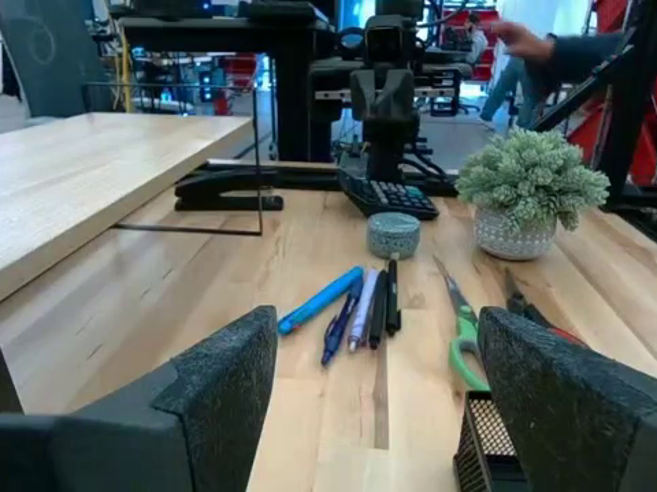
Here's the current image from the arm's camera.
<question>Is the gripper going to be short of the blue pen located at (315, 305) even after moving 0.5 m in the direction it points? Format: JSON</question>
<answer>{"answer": false}</answer>
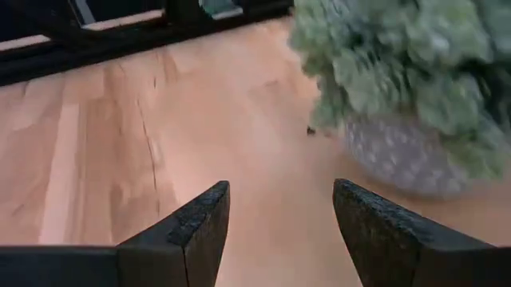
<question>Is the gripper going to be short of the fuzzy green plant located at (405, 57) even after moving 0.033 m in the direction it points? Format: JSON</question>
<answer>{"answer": false}</answer>
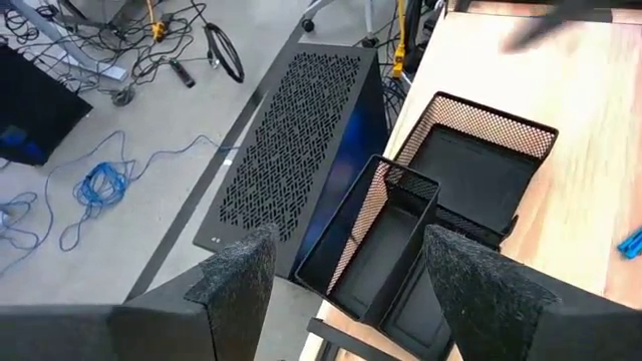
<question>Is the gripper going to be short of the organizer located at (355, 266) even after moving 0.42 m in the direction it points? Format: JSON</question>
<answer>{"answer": false}</answer>
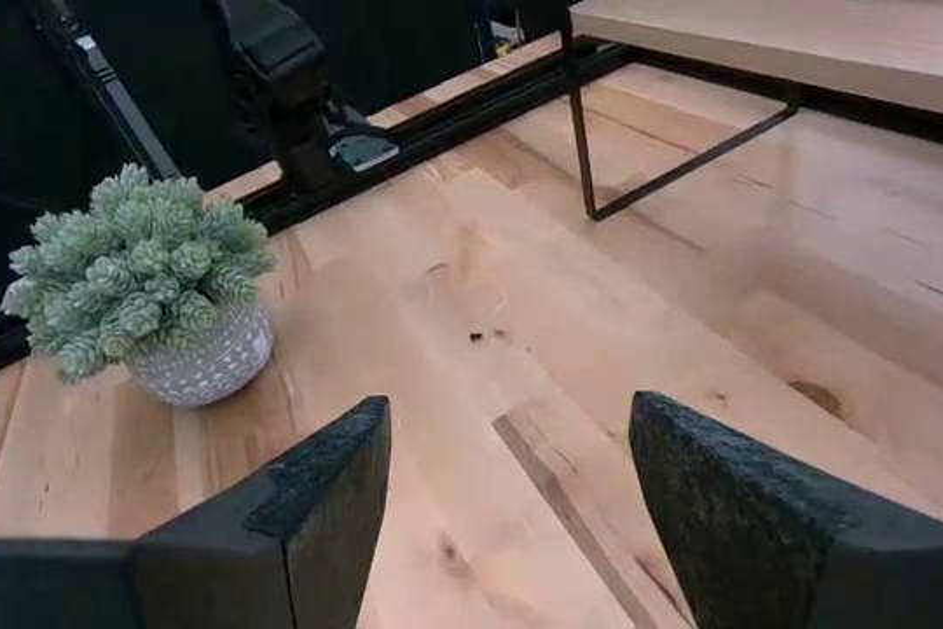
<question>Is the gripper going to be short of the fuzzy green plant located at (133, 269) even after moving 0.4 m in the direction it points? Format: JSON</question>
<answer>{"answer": false}</answer>
